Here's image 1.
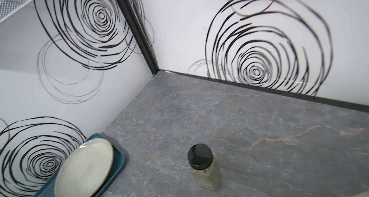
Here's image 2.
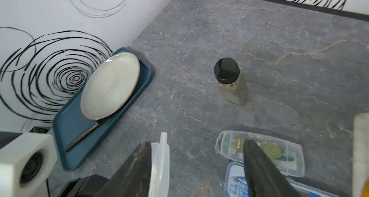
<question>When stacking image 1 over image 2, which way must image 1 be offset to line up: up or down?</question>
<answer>up</answer>
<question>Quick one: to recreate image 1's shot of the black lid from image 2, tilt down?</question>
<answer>no</answer>
